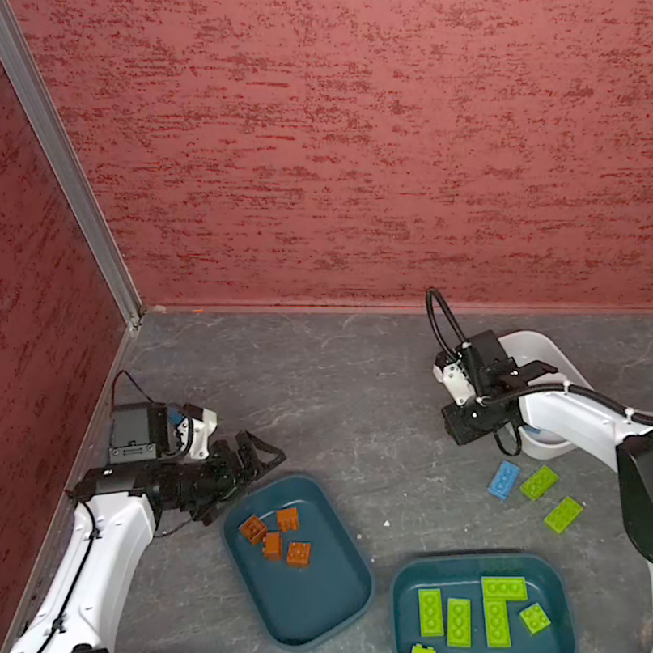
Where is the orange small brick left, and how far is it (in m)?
(256, 531), 0.904 m
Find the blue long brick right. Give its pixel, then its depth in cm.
(507, 473), 100.2 cm
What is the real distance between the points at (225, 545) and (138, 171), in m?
0.665
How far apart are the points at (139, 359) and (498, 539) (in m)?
0.764
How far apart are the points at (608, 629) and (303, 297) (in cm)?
84.3
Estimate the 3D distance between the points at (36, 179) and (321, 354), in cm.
56.6
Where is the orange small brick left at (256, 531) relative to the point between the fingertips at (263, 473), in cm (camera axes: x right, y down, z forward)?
-2.6, 10.1, 6.7
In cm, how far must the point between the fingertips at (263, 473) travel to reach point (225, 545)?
12.4
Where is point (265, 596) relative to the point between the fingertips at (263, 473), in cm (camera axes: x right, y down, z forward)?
0.0, 18.1, 1.3
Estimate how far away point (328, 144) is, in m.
0.984
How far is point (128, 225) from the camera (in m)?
1.122
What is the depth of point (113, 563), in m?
0.501
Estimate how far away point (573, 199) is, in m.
1.070
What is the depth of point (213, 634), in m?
0.827
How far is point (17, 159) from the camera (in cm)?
89.7
